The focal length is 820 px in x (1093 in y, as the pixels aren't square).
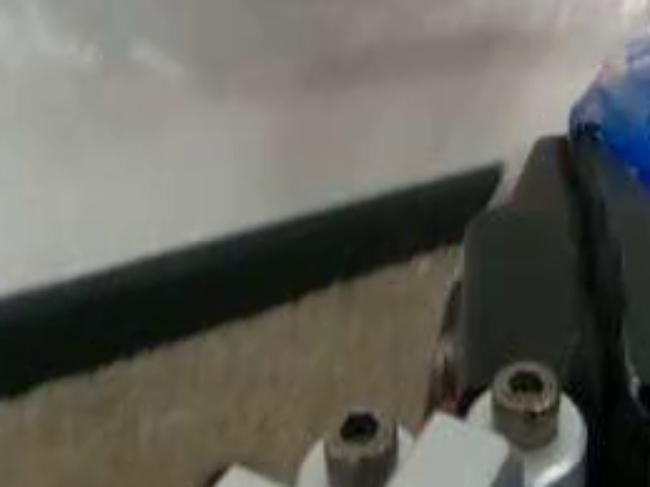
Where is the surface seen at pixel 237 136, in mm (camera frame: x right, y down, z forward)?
(-39, -39, 403)

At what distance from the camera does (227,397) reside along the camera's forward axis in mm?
460

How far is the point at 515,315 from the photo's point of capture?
102mm

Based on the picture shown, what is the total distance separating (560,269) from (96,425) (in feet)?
1.18

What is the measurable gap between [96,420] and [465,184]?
0.25 m

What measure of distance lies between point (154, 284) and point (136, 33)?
0.567 feet

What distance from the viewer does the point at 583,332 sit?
99 mm

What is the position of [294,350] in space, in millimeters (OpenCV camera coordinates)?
(-14, 46, 489)

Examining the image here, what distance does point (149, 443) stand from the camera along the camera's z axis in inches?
17.14

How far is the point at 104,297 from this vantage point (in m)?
0.42

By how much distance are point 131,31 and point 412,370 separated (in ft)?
0.92

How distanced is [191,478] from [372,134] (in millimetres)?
162

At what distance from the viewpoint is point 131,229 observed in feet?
1.35

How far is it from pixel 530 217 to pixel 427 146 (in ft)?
1.23

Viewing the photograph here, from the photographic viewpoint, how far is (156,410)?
0.45 m

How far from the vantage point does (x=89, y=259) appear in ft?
1.35

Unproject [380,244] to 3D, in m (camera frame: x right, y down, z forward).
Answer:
(0.037, 0.000, 0.521)

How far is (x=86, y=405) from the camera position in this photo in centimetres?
43.7
